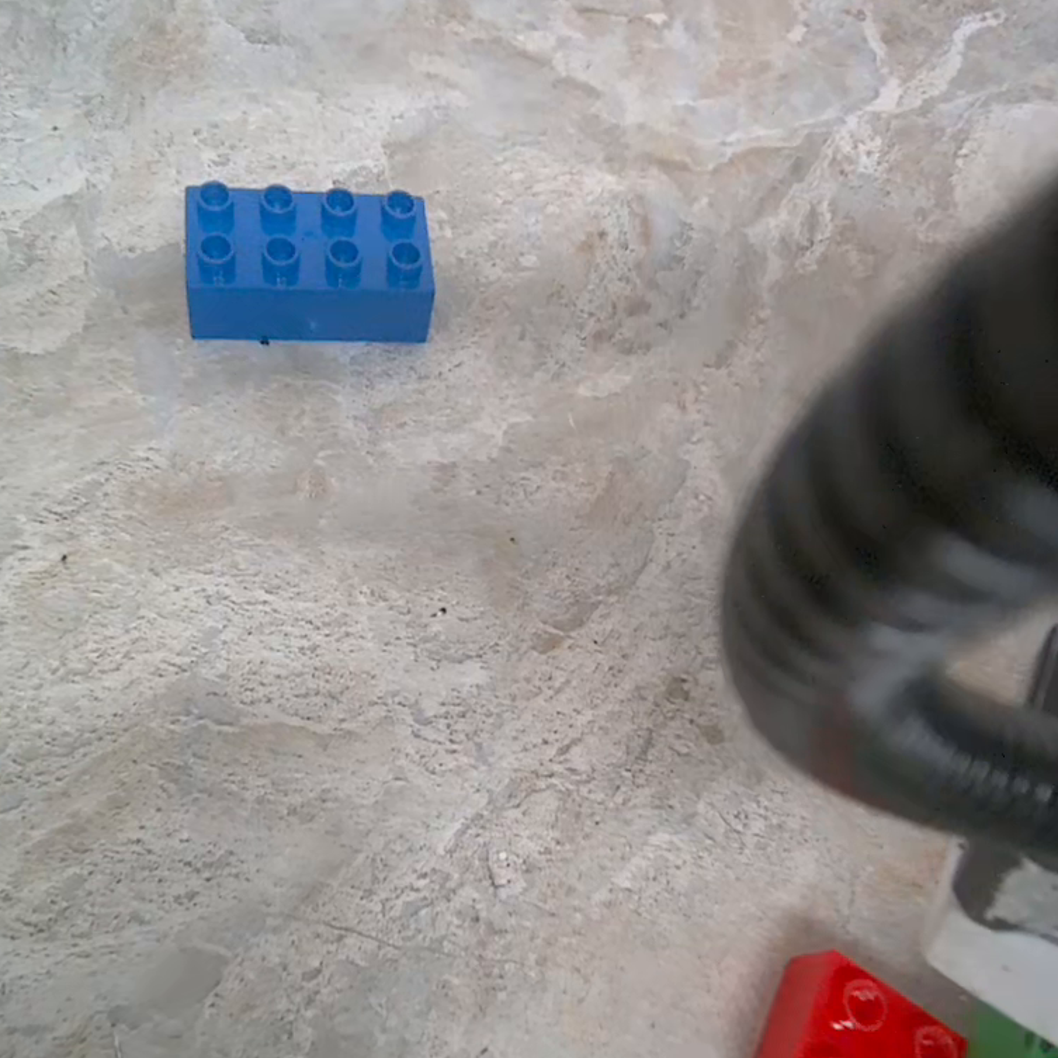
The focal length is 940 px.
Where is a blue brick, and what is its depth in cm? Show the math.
Pixel: (314, 269)
Edges: (186, 260), (432, 263)
Size in the image = sqrt((432 - 186)^2 + (263 - 260)^2) = 246 px
Real size ≈ 6.0 cm
Depth = focal length * real size / size in the image = 940 * 6.0 / 246 = 22.9 cm
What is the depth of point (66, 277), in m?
0.25
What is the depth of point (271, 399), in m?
0.24
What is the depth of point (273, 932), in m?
0.19
